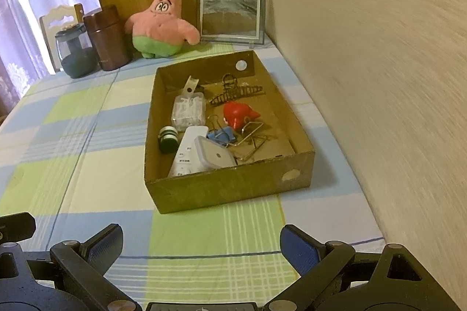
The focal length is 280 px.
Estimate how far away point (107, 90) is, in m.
0.689
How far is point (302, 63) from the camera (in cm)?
52.4
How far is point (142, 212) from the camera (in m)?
0.378
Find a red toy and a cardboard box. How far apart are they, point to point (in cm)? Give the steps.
Red toy: pixel (238, 114), depth ≈ 43.7 cm
Cardboard box: pixel (280, 167), depth ≈ 32.4 cm
Offset in the image plane ≈ 9.1 cm
Depth offset = 43.7 - 32.4 = 11.3 cm
Distance = sqrt(offset in the image plane^2 + depth offset^2) = sqrt(9.1^2 + 11.3^2) = 14.5 cm
